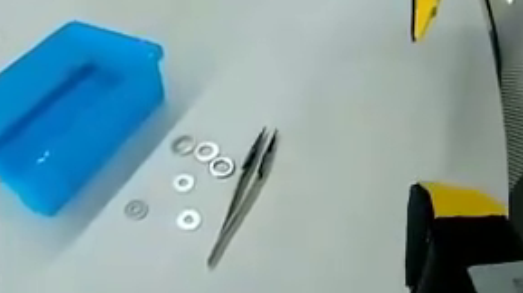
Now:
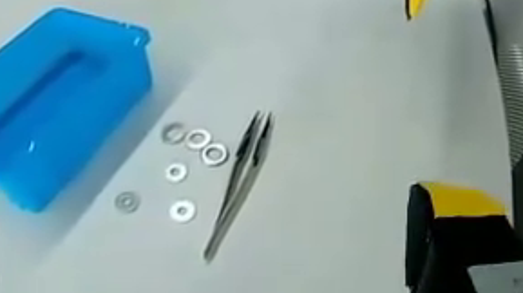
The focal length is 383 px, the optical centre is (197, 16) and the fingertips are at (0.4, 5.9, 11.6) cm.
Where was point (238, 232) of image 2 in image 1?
[241, 241]
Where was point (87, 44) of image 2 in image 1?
[102, 57]
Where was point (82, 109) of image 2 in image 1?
[96, 120]
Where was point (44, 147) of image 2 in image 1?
[58, 155]
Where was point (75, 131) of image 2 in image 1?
[88, 140]
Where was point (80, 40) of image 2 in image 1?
[95, 53]
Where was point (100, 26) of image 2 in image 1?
[115, 40]
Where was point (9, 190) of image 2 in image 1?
[22, 195]
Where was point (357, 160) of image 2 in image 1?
[359, 176]
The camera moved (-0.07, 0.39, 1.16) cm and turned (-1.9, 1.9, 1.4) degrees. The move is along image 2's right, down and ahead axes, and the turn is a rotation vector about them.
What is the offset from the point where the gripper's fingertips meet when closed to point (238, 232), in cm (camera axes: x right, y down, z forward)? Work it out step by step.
Match in image 1: (241, 241)
Lens distortion: too large to triangulate
Depth by eye ≈ 20.3 cm
Right of the camera ≈ 2.5 cm
Down from the camera ≈ 13.0 cm
Offset = (right, down, depth) − fingertips = (2.5, 13.0, 20.3) − (0.4, 5.9, 11.6) = (2.1, 7.1, 8.7) cm
Between the fingers? no
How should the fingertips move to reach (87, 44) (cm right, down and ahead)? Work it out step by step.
Match in image 1: (102, 57)
Lens distortion: small
Without the rotation = (102, 57) rotated by (1.9, -1.9, -1.4) degrees = (90, 47)
Parallax in x = 90 − 87 = 3 px, too small to triangulate
Depth by eye ≈ 35.1 cm
Right of the camera ≈ -10.4 cm
Down from the camera ≈ 2.6 cm
Offset = (right, down, depth) − fingertips = (-10.4, 2.6, 35.1) − (0.4, 5.9, 11.6) = (-10.8, -3.3, 23.5) cm
Between the fingers? no
